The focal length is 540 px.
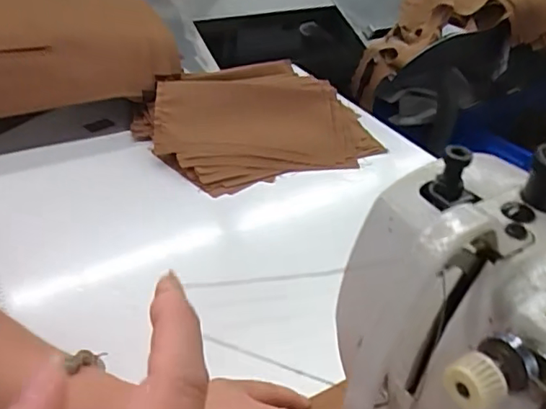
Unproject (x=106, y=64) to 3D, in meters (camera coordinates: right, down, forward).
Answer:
(-0.184, -0.155, 0.596)

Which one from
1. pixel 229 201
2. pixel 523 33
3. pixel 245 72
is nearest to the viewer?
pixel 229 201

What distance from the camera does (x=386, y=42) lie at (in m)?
1.12

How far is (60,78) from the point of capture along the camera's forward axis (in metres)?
0.61

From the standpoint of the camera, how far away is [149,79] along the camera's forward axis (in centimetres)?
63.3

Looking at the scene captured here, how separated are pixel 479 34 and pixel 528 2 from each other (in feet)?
0.34

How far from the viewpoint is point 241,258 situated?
24.27 inches

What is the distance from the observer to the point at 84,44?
2.013ft

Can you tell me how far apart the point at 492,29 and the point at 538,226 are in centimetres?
100.1

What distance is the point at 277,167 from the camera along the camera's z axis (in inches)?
23.31

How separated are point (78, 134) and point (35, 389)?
48.4 centimetres

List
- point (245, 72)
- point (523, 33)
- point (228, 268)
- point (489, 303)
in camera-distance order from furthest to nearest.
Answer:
point (523, 33)
point (245, 72)
point (228, 268)
point (489, 303)

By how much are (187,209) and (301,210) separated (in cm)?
12.5

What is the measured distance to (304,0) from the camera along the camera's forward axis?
107.2 centimetres

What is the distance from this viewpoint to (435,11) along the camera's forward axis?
44.59 inches

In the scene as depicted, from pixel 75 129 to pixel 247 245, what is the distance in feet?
0.77

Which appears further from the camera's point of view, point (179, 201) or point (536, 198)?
point (179, 201)

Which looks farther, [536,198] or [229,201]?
[229,201]

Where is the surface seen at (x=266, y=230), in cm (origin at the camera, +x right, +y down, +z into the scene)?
(-0.7, 2.8, 60.1)

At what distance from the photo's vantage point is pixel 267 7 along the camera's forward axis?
1054 mm

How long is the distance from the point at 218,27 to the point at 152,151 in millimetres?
563

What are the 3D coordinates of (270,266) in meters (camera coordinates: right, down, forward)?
(-0.003, 0.071, 0.630)

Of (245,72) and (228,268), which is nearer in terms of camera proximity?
(228,268)
